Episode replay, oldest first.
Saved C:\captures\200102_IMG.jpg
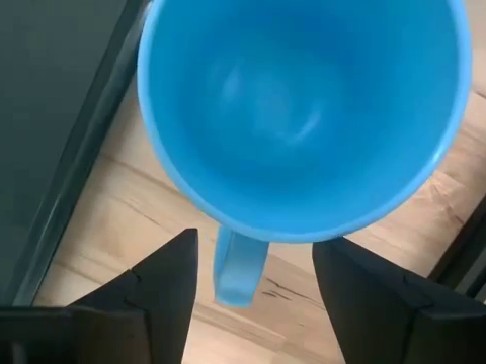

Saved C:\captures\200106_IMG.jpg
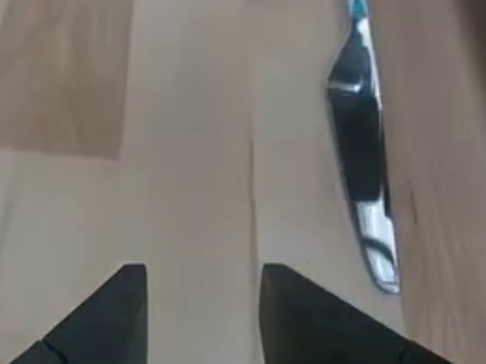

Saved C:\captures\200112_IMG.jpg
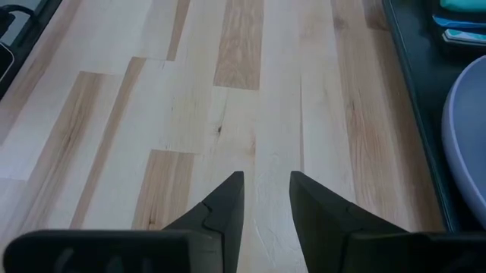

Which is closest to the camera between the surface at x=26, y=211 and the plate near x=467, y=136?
surface at x=26, y=211
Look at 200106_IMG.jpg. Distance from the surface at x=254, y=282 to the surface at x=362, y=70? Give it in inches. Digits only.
3.9
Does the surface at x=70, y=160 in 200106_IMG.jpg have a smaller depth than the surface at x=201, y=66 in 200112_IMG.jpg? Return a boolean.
true
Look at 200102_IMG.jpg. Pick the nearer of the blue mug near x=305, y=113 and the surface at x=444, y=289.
surface at x=444, y=289
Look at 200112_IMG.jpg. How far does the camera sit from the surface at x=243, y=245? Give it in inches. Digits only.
7.1
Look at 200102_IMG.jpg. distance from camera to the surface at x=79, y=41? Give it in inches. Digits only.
6.2
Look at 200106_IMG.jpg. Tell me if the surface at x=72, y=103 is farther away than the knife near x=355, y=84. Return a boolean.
false
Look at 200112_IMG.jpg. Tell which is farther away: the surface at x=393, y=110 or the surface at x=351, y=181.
surface at x=393, y=110
